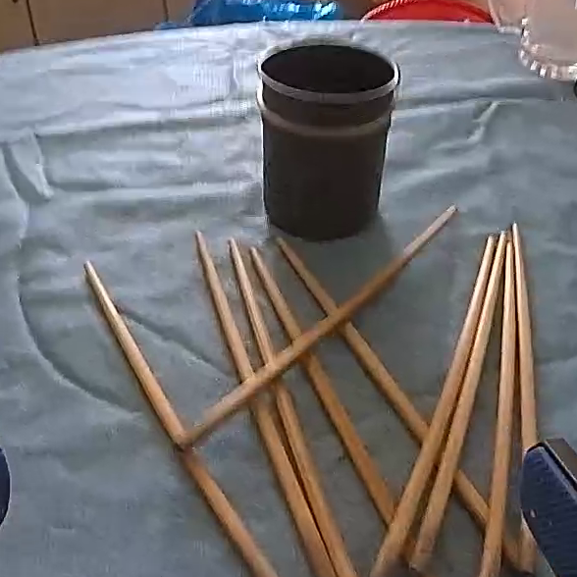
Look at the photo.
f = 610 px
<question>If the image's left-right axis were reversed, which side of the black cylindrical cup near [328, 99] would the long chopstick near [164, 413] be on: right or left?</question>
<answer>Right.</answer>
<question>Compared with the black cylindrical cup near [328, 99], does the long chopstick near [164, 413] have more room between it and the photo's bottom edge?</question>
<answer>No.</answer>
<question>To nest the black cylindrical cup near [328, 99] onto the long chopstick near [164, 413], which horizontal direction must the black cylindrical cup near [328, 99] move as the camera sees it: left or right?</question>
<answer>Left.</answer>
